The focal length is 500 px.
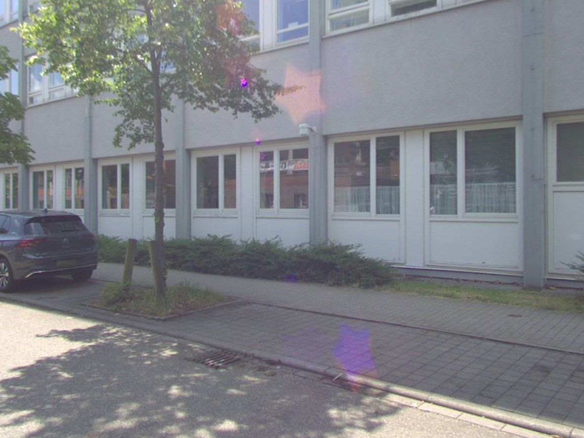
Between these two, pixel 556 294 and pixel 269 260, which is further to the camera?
pixel 269 260

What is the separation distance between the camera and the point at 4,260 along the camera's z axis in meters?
8.68

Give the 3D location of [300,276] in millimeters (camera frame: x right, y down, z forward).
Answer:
(152, 1084, 9779)

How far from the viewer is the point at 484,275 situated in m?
10.0

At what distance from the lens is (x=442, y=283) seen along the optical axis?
31.7ft

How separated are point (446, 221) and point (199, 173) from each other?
7458 millimetres

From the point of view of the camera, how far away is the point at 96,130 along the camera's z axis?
1675cm

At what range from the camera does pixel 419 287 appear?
29.8 feet

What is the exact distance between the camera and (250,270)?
33.8 feet

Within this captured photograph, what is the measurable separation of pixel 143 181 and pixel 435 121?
30.9 ft

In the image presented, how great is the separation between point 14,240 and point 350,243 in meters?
6.91

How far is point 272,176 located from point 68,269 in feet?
17.9

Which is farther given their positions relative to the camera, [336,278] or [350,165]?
[350,165]

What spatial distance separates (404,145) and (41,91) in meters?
14.5

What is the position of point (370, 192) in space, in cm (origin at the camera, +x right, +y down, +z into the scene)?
(174, -58, 1128)

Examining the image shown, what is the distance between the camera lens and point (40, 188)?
65.9 ft

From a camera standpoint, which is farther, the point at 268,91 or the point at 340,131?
the point at 340,131

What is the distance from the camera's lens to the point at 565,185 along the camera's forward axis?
9.20 meters

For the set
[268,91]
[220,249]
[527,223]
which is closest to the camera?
[268,91]

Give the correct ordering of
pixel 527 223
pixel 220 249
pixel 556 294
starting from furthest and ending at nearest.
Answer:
pixel 220 249, pixel 527 223, pixel 556 294

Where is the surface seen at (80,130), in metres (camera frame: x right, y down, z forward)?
(-7.47, -3.05, 17.34)

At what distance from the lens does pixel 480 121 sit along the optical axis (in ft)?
32.9

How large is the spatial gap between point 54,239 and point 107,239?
5.35 metres
